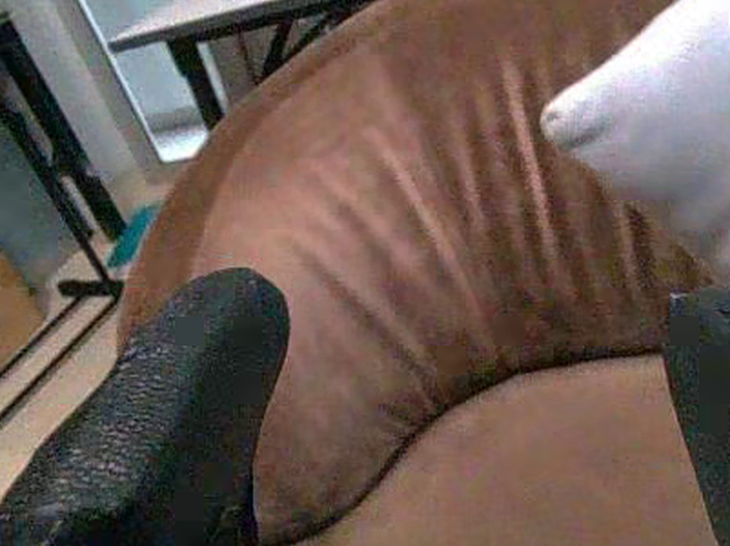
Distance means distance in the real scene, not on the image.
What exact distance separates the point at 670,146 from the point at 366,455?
452mm

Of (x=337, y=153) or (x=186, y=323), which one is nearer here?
(x=186, y=323)

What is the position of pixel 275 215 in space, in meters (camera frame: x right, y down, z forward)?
(-0.072, -0.046, 0.609)

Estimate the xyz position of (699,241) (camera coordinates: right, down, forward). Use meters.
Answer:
(0.133, -0.013, 0.286)

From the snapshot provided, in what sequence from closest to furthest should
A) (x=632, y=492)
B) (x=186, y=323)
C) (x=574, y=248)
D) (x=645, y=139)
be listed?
(x=186, y=323)
(x=645, y=139)
(x=632, y=492)
(x=574, y=248)

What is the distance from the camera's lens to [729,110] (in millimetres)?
255

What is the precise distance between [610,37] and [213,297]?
0.595 metres

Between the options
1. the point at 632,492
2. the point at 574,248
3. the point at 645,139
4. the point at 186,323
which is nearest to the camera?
the point at 186,323

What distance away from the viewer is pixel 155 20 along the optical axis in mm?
966

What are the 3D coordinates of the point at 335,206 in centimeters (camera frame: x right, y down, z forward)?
(-2.4, -5.6, 62.7)

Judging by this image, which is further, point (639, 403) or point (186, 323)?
point (639, 403)

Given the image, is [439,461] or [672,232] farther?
[439,461]

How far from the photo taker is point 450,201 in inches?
25.53

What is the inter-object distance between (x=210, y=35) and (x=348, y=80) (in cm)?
33.4

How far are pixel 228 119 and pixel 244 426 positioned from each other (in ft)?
2.022

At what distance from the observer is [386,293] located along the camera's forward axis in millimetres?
645

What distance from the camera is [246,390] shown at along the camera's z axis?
0.280 ft

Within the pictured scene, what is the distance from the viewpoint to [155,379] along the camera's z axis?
2.85 inches

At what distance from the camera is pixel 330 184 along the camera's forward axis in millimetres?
628

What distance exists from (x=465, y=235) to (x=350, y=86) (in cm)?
16.5

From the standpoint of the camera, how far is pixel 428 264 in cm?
65.5

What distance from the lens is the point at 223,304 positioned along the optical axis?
0.088 metres

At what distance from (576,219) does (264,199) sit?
0.265 metres
